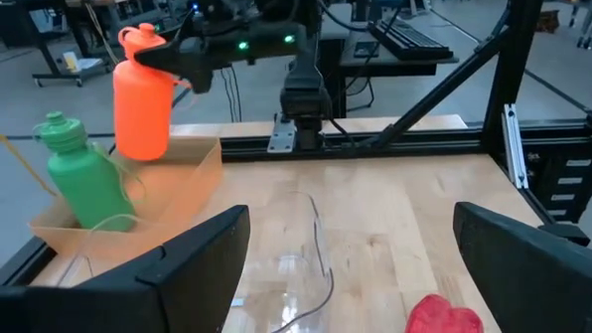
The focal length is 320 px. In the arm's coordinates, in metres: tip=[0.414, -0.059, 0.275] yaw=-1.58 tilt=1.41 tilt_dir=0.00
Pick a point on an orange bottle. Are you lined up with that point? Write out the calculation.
Orange bottle: pixel (144, 98)
Going straight down, the gripper lands: below the image
Gap right in the image ≈ -0.241 m
Gap up in the image ≈ 0.308 m
Image right, in the arm's axes = (cos(yaw), sin(yaw)) = (cos(-1.58), sin(-1.58)) = (-0.009, -1.000)
Image up, in the arm's axes = (-sin(yaw), cos(yaw)) = (1.000, -0.009)
Move = gap right × image right + gap up × image up = -0.241 × (-0.009, -1.000) + 0.308 × (1.000, -0.009) = (0.310, 0.238) m
Goal = tip + move = (0.414, -0.059) + (0.310, 0.238) = (0.724, 0.179) m
Length of the move = √(0.310² + 0.238²) = 0.391 m
Lined up (within 0.02 m)? 0.391 ≥ 0.02, so no
